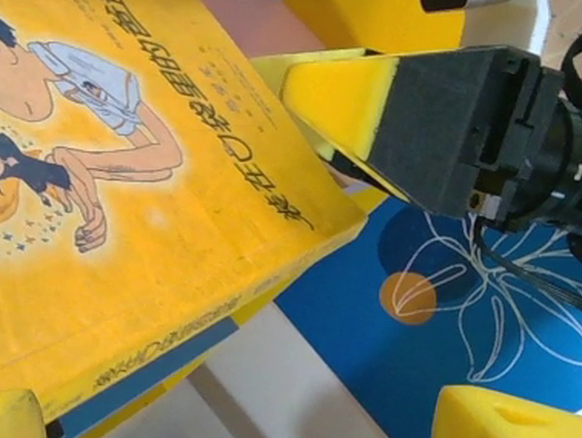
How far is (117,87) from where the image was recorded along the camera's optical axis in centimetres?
18.4

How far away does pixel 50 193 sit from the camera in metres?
0.135

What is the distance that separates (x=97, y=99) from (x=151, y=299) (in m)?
0.067

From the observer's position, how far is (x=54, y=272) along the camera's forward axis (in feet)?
0.401

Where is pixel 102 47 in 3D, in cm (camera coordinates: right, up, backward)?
(-6.2, 5.6, -19.1)

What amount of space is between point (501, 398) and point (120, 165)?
4.40 inches

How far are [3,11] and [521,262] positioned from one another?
1.895ft

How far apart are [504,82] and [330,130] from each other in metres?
0.065

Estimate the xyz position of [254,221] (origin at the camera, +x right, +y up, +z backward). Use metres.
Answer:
(-0.012, -0.001, -0.198)

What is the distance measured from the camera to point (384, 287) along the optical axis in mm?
695

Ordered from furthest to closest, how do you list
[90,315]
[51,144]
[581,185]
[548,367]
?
1. [548,367]
2. [581,185]
3. [51,144]
4. [90,315]

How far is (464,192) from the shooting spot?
22.1cm

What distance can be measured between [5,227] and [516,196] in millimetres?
212

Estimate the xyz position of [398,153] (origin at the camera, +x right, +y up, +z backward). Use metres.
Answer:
(0.035, 0.022, -0.206)

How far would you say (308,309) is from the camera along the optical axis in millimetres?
736

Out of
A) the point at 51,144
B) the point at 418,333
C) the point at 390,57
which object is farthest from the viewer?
the point at 418,333

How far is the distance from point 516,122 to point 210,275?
13.1cm

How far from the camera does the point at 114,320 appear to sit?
127 mm

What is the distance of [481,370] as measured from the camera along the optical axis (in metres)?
0.675

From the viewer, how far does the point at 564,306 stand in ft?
2.070

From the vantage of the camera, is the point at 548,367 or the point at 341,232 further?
the point at 548,367

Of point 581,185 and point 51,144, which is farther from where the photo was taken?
point 581,185

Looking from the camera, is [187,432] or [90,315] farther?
[187,432]
